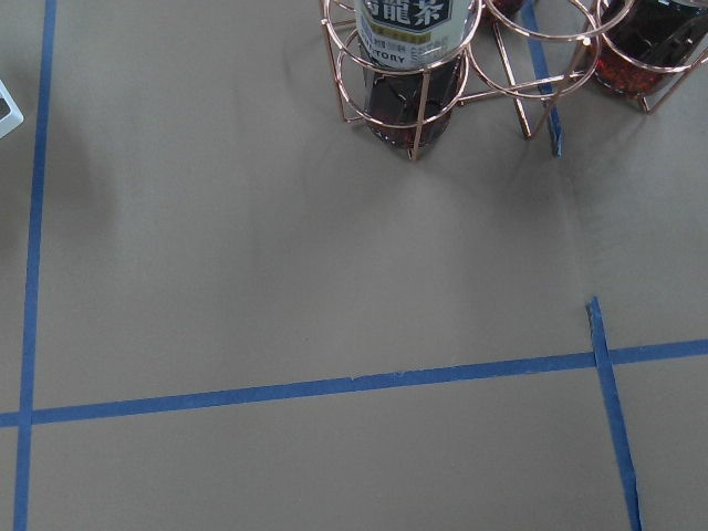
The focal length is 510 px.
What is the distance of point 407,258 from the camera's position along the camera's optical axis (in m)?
0.37

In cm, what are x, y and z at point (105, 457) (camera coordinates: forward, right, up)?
(35.4, -17.1, -13.0)

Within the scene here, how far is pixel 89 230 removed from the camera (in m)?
0.40

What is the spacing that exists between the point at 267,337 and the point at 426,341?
0.366 ft

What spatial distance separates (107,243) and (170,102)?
0.12 m

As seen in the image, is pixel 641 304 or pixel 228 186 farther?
pixel 228 186

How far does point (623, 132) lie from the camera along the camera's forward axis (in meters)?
0.38

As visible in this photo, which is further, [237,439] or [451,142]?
[451,142]

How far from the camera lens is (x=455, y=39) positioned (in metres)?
0.27

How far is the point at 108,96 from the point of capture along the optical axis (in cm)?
42.3

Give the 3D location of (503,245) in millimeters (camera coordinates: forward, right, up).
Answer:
(365, 106, 17)

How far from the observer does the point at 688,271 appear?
0.35 meters

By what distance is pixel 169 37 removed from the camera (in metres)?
0.43

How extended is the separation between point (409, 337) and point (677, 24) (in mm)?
249

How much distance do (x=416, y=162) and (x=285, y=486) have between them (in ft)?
0.81

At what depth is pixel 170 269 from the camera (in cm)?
38.2

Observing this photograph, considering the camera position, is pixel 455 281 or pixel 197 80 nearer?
pixel 455 281

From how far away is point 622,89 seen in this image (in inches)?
14.53

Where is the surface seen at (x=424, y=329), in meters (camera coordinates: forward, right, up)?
(0.356, 0.048, -0.042)

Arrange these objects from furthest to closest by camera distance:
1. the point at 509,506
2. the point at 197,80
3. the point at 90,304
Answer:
the point at 197,80, the point at 90,304, the point at 509,506

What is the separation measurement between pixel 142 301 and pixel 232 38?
0.745 ft

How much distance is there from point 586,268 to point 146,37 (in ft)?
1.30

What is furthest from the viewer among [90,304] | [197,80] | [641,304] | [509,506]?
[197,80]
